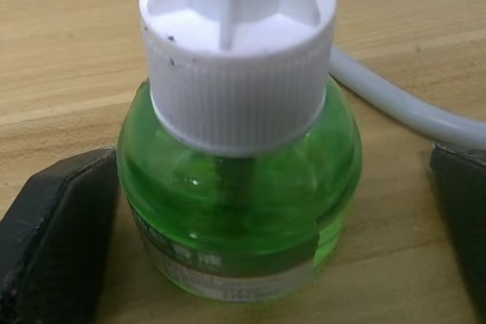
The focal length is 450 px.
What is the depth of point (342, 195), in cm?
7.7
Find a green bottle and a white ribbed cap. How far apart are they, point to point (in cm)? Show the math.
Green bottle: pixel (239, 155), depth ≈ 6.3 cm
White ribbed cap: pixel (224, 82), depth ≈ 5.7 cm
Difference across the image ≈ 1.0 cm
Depth difference = 6.3 − 5.7 = 0.6 cm
Total distance = √(difference across the image² + depth difference²) = √(1.0² + 0.6²) = 1.2 cm
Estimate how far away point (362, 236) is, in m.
0.099
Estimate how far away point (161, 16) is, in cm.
6.0
